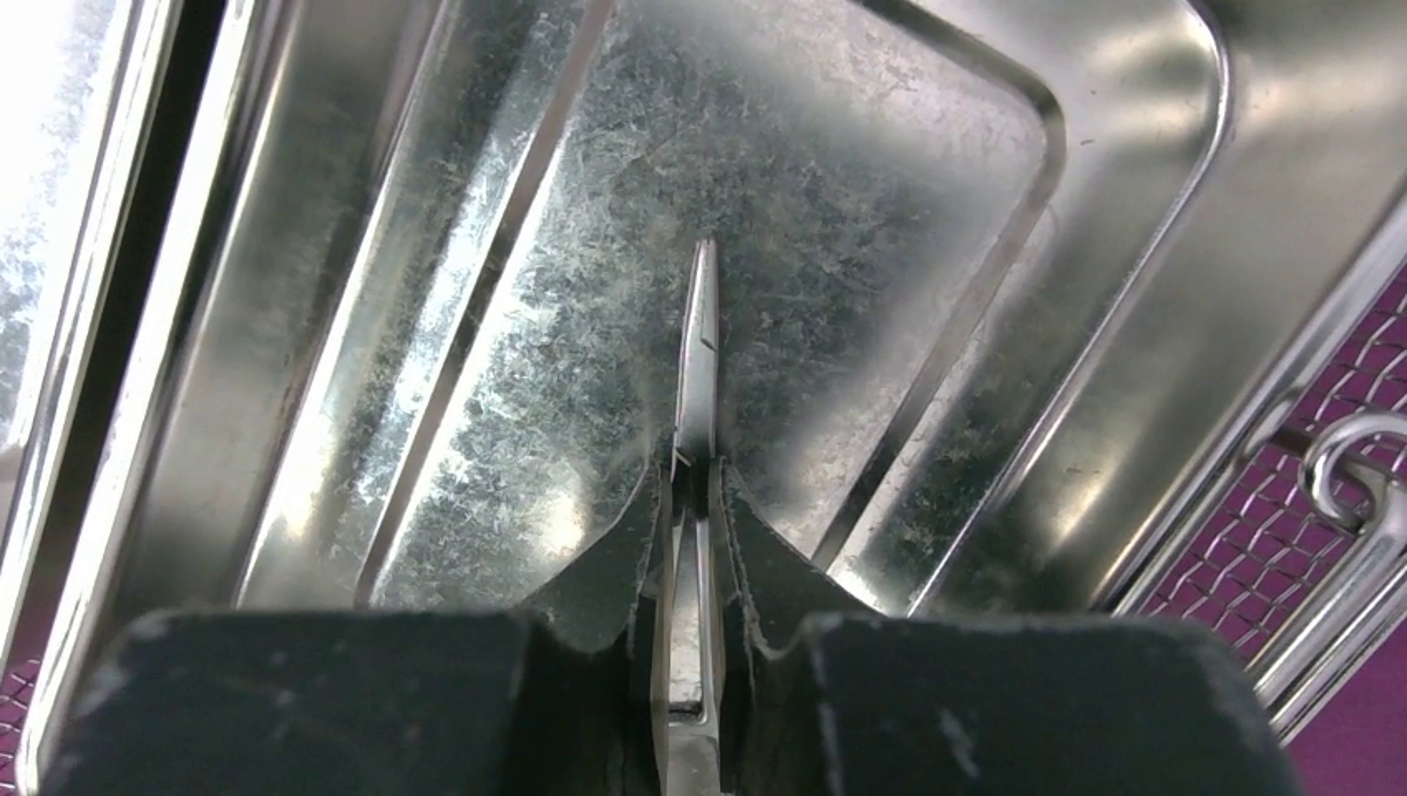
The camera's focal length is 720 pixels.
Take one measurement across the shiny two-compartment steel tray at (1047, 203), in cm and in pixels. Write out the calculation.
Actual size ≈ 17.7 cm
Edge pixels: (121, 393), (1295, 393)
Size in pixels = 1295 − 121 = 1174 px
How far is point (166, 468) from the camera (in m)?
0.11
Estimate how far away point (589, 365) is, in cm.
15.0
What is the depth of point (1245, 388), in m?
0.12
